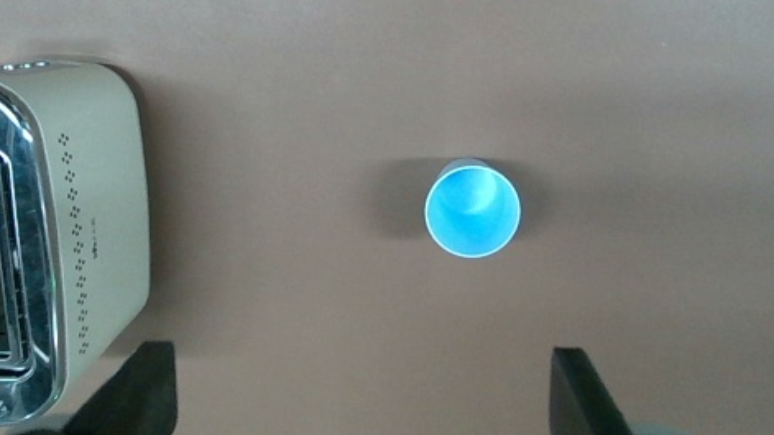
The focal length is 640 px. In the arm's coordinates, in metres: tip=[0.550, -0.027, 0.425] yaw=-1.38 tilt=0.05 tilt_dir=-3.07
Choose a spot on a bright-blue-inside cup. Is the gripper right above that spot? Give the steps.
Bright-blue-inside cup: at (470, 204)
Where the gripper would land: (396, 143)
Gap right in the image ~ 0.068 m
Gap up in the image ~ -0.056 m
Image right, in the arm's axes = (cos(yaw), sin(yaw)) = (cos(-1.38), sin(-1.38)) = (0.190, -0.982)
Image up, in the arm's axes = (-sin(yaw), cos(yaw)) = (0.982, 0.190)
Move = gap right * image right + gap up * image up = 0.068 * (0.190, -0.982) + (-0.056) * (0.982, 0.190) = (-0.042, -0.077) m
New position = tip + move = (0.550, -0.027) + (-0.042, -0.077) = (0.508, -0.104) m
Length of the move = sqrt((-0.042)**2 + (-0.077)**2) = 0.088 m
Lined up (within 0.02 m)? 0.088 >= 0.02, so no
